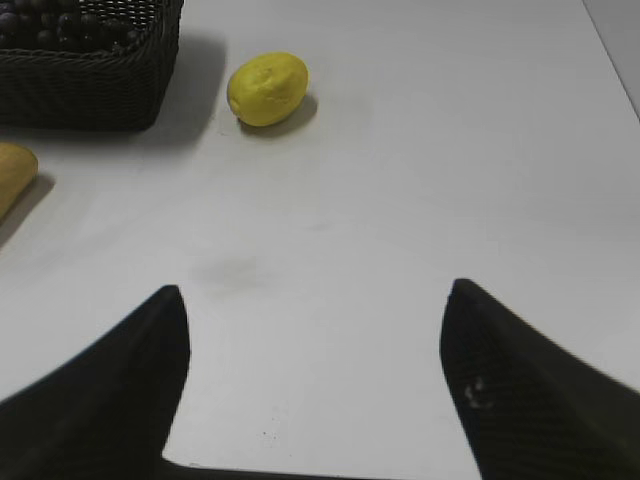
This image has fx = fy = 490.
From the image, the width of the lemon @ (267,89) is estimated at 8.1 centimeters.
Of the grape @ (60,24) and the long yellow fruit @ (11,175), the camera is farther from the grape.
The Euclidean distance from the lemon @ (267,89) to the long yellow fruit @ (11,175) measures 21.6 centimeters.
